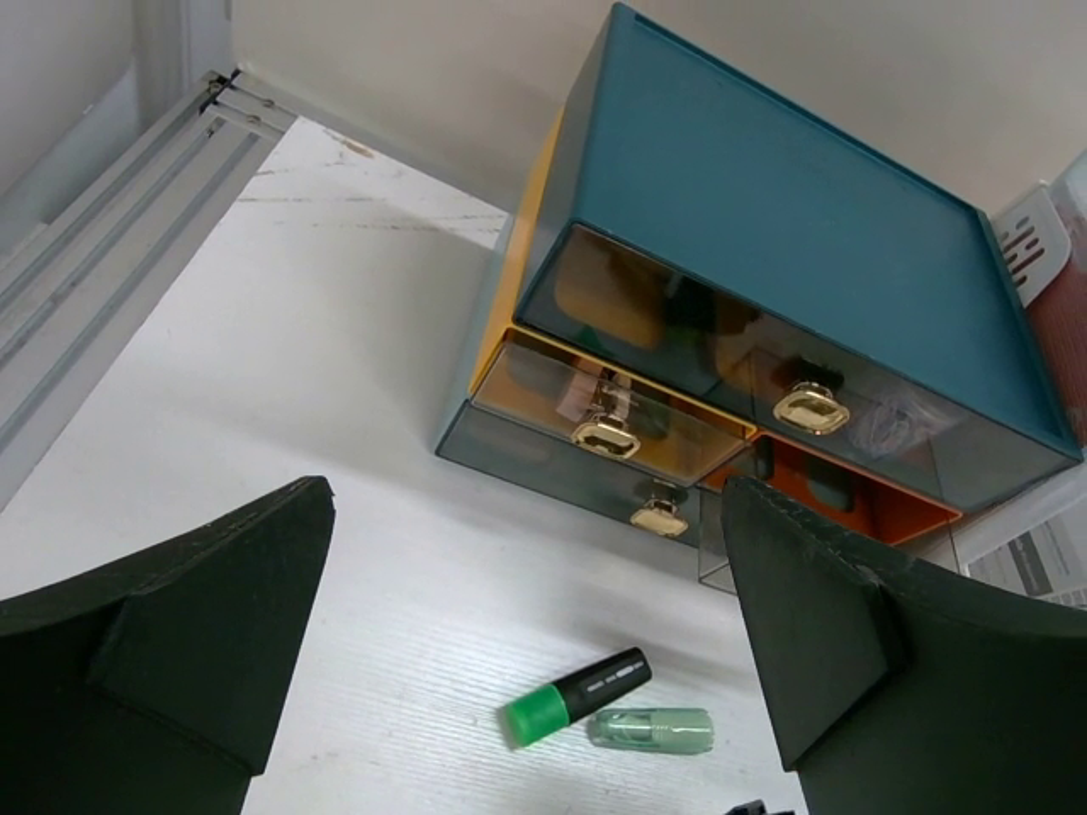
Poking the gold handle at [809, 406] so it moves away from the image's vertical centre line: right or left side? Left
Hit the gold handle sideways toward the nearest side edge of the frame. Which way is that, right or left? Right
